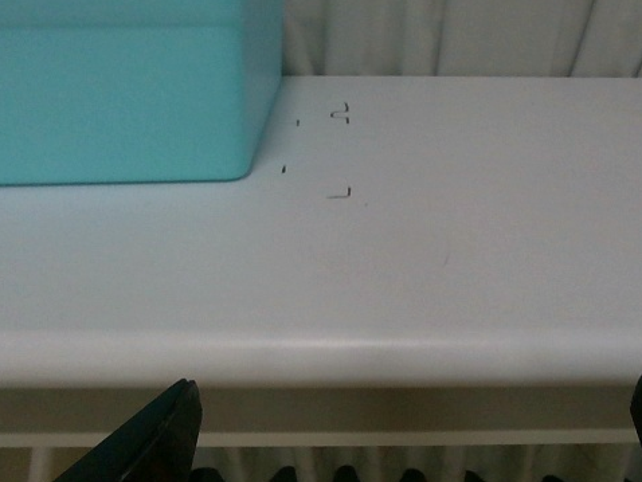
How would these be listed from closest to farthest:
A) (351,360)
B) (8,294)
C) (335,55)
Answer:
(351,360) < (8,294) < (335,55)

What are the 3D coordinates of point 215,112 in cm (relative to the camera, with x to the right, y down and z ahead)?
(-6.5, -8.0, 34.4)

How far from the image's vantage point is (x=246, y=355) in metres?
0.227

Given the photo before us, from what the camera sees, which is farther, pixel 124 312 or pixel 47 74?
pixel 47 74

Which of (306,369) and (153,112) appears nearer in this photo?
(306,369)

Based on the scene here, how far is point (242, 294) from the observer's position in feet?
0.844

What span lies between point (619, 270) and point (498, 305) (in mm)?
79

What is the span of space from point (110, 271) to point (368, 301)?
132mm

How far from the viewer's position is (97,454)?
0.078m

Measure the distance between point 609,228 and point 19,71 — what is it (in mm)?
360

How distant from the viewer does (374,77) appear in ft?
2.029

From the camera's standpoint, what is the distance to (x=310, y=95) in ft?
1.852

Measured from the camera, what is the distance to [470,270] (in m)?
0.272

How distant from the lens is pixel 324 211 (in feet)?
1.094

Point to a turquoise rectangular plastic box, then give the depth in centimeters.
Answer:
(93, 75), 33.0 centimeters

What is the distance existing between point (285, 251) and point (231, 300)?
0.161ft

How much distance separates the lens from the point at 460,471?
807 mm

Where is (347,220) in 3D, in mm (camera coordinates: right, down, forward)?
(16, -12, 322)
